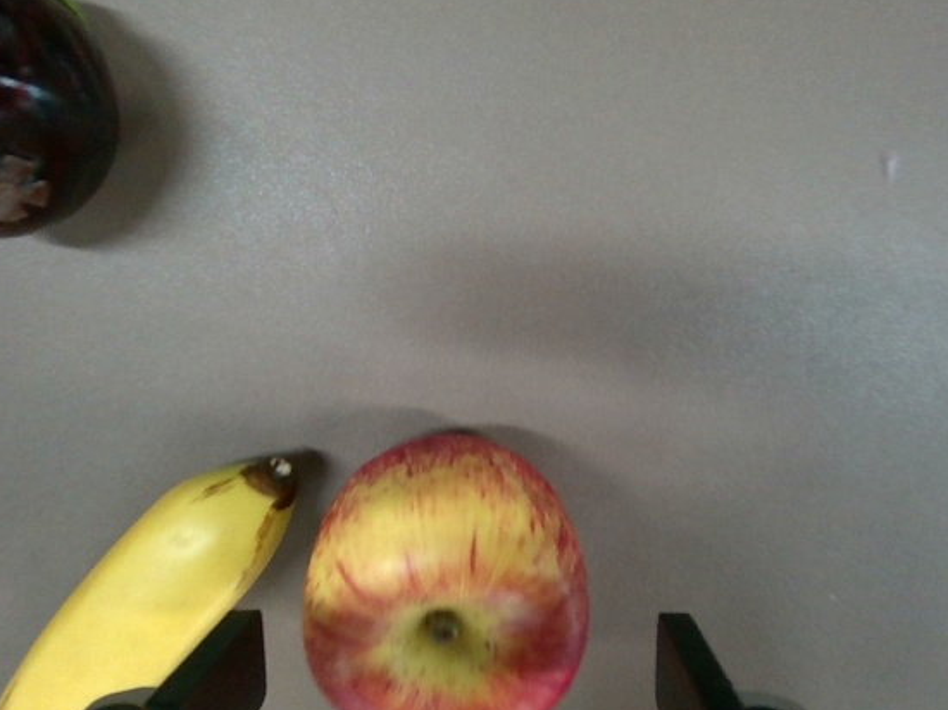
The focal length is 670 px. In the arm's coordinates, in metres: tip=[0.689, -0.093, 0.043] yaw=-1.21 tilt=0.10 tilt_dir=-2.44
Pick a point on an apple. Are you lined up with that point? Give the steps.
Apple: at (445, 588)
Going straight down, the gripper lands at: (460, 649)
Gap right in the image ~ -0.002 m
Gap up in the image ~ 0.025 m
Image right, in the arm's axes = (cos(yaw), sin(yaw)) = (cos(-1.21), sin(-1.21)) = (0.353, -0.936)
Image up, in the arm's axes = (-sin(yaw), cos(yaw)) = (0.936, 0.353)
Move = gap right * image right + gap up * image up = -0.002 * (0.353, -0.936) + 0.025 * (0.936, 0.353) = (0.023, 0.011) m
New position = tip + move = (0.689, -0.093) + (0.023, 0.011) = (0.712, -0.082) m
Length of the move = sqrt(0.023**2 + 0.011**2) = 0.025 m
Lined up (within 0.02 m)? 0.025 >= 0.02, so no
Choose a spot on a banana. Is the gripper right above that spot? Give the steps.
Banana: at (143, 604)
Going straight down, the gripper lands at: (460, 649)
Gap right in the image ~ -0.084 m
Gap up in the image ~ 0.008 m
Image right, in the arm's axes = (cos(yaw), sin(yaw)) = (cos(-1.21), sin(-1.21)) = (0.353, -0.936)
Image up, in the arm's axes = (-sin(yaw), cos(yaw)) = (0.936, 0.353)
Move = gap right * image right + gap up * image up = -0.084 * (0.353, -0.936) + 0.008 * (0.936, 0.353) = (-0.022, 0.081) m
New position = tip + move = (0.689, -0.093) + (-0.022, 0.081) = (0.667, -0.012) m
Length of the move = sqrt((-0.022)**2 + 0.081**2) = 0.084 m
Lined up (within 0.02 m)? 0.084 >= 0.02, so no
